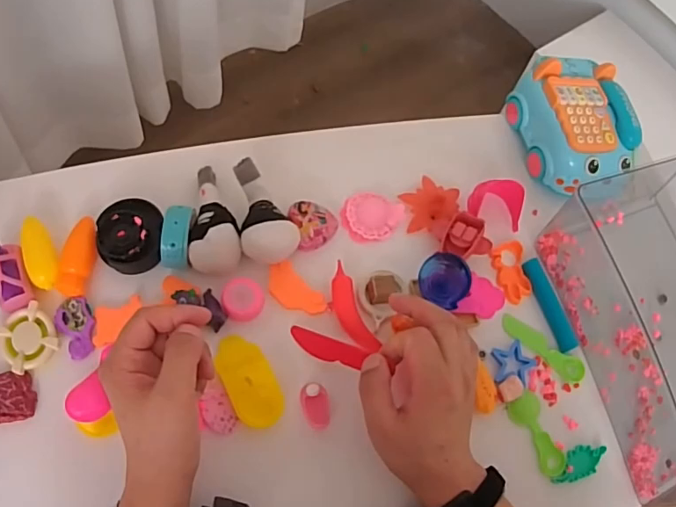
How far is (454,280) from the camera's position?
498mm

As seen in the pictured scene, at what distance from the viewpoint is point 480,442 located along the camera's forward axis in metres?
0.454

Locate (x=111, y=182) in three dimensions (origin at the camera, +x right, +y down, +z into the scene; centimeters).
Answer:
(-22.4, -7.1, 50.3)

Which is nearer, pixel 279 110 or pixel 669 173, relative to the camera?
pixel 669 173

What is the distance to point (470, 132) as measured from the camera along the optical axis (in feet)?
2.001

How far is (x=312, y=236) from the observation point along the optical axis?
504 mm

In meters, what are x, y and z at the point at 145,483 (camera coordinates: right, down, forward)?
(-0.127, 0.154, 0.322)

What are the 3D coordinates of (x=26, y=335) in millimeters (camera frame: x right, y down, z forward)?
(-277, 75, 421)

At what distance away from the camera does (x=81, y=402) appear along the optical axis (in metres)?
0.407

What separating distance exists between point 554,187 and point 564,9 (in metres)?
1.247

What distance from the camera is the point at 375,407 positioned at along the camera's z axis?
1.269 ft

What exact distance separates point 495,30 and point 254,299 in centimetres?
155.2

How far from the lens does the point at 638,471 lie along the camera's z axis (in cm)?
45.0

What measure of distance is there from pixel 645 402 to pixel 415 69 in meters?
1.225

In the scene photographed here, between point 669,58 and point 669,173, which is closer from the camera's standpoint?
point 669,173

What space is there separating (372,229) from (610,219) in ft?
0.950

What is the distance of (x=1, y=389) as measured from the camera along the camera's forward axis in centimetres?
39.8

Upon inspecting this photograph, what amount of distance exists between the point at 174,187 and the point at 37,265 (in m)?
0.152

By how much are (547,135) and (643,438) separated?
13.39 inches

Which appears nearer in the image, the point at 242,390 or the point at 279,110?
the point at 242,390

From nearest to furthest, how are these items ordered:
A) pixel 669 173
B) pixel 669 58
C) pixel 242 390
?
pixel 242 390 < pixel 669 173 < pixel 669 58

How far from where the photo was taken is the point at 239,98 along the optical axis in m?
1.333

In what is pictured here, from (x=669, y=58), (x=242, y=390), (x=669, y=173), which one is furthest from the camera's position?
(x=669, y=58)
